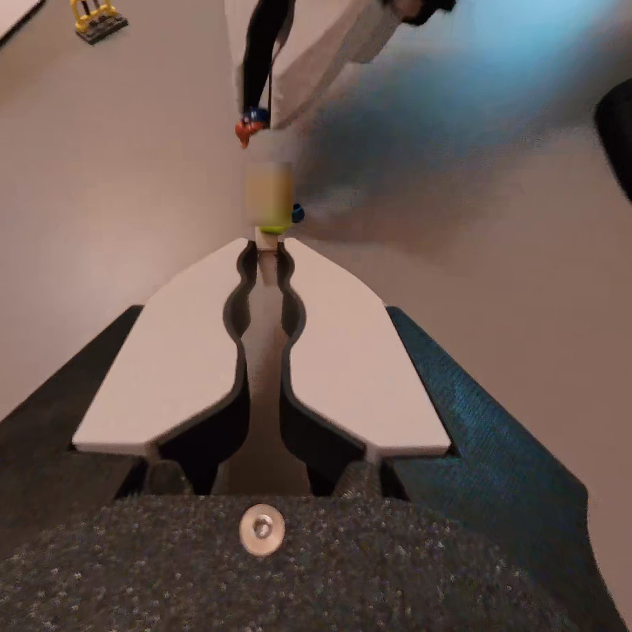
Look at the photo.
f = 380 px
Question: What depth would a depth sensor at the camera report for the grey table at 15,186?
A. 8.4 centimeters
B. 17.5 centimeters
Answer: B.

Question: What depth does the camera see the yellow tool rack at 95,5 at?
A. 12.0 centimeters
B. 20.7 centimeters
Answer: B.

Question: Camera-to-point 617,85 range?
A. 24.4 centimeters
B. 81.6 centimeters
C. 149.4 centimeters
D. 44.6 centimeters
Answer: A.

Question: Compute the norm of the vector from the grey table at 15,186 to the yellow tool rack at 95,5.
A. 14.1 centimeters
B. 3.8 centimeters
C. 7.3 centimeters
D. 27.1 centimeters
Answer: A.

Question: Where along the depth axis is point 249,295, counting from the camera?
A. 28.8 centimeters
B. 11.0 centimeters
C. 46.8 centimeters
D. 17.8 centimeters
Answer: D.

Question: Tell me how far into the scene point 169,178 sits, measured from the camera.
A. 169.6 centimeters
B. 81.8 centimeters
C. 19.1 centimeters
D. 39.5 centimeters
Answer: C.

